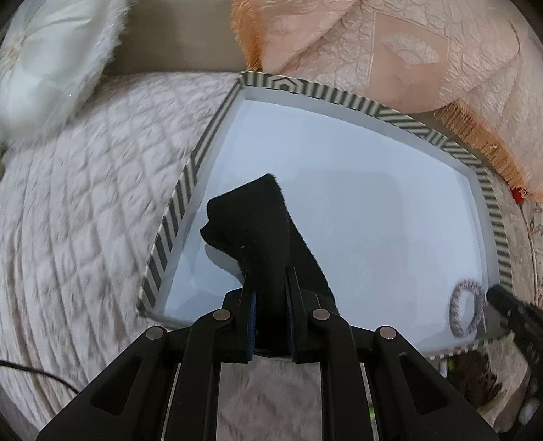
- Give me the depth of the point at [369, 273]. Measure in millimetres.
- 142 millimetres.
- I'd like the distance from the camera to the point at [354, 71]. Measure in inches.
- 8.3 inches.
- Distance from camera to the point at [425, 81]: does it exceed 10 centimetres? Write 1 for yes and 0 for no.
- 1
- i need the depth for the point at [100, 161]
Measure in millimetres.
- 167 millimetres.
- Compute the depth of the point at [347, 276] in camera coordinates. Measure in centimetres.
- 14.0 centimetres.
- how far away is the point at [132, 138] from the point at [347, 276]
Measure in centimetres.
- 23.6 centimetres.
